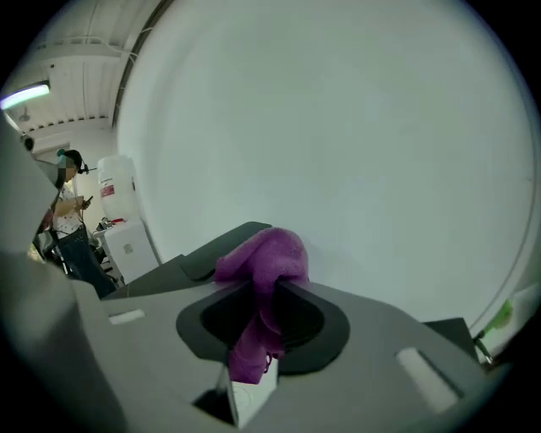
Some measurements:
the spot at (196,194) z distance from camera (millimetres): 251
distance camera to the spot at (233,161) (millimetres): 183
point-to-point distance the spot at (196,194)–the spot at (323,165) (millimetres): 249
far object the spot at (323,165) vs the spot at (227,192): spot at (227,192)
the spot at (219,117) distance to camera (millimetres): 170
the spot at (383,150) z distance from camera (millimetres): 99
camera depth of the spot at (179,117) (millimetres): 213
